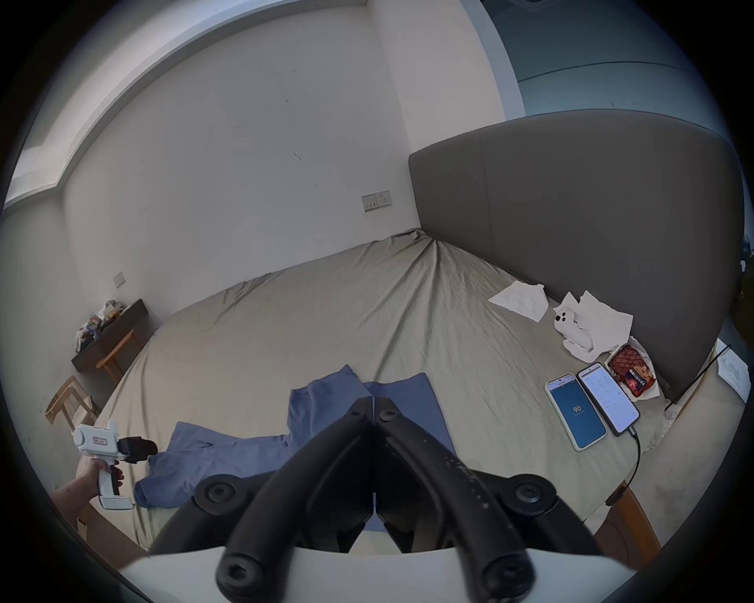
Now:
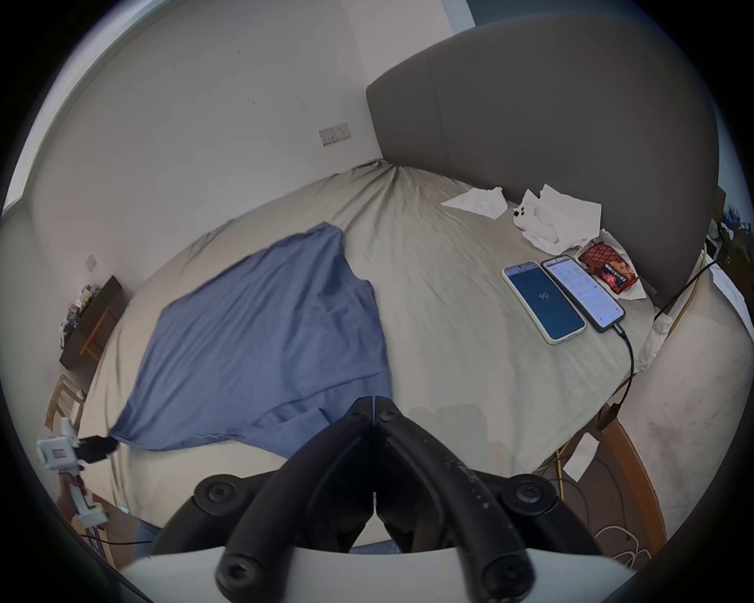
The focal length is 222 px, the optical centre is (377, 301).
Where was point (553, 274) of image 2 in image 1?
[586, 385]
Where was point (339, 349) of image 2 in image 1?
hidden
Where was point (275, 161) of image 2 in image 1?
[316, 222]
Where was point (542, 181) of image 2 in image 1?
[581, 282]
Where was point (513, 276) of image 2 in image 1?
[553, 390]
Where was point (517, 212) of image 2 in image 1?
[559, 317]
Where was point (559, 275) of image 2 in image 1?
[591, 385]
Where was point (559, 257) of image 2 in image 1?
[592, 365]
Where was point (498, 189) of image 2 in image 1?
[541, 286]
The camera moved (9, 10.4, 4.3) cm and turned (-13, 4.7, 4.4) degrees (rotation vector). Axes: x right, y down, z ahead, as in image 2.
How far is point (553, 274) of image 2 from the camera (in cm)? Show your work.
Same point in image 1: (586, 385)
Lens distortion: too large to triangulate
Depth ≈ 29.3 cm
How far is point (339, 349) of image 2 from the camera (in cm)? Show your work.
Same point in image 1: hidden, so can't triangulate
Depth ≈ 29.8 cm
